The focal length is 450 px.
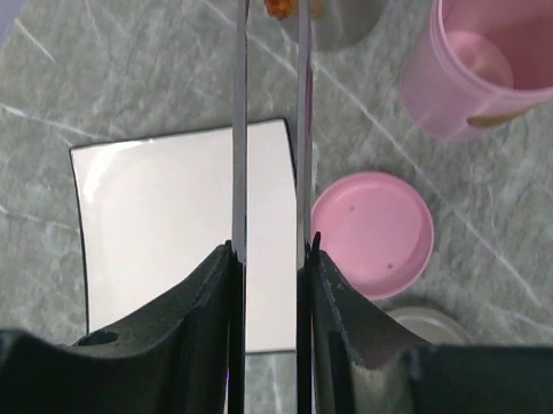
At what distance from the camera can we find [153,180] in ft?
1.43

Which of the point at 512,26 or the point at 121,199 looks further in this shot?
the point at 121,199

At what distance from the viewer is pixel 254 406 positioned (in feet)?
1.41

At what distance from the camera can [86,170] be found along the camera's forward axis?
0.44 m

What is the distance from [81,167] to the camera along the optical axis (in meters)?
0.44

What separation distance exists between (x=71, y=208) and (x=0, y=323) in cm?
13.9

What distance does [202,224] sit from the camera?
0.43m

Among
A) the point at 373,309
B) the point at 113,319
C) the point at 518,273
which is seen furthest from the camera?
the point at 113,319

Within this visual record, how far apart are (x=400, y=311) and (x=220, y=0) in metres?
0.35

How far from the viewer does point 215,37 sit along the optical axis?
0.45m

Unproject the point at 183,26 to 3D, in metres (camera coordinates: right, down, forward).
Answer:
(-0.094, -0.182, 0.454)

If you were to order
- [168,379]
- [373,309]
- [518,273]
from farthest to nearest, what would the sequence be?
[518,273]
[373,309]
[168,379]

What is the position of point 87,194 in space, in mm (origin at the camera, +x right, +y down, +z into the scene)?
(-183, -12, 441)

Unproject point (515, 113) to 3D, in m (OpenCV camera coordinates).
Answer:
(0.172, -0.067, 0.314)

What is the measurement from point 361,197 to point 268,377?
0.19 meters

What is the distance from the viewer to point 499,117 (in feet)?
1.05

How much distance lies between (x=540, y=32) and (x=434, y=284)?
0.752 ft

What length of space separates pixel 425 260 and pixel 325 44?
21.8 cm

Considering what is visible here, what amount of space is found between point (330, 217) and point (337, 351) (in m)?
0.36

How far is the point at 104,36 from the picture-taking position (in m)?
0.46

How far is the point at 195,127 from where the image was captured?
17.65 inches

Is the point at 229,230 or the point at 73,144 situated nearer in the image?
the point at 229,230

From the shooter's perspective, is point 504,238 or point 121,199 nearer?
point 504,238
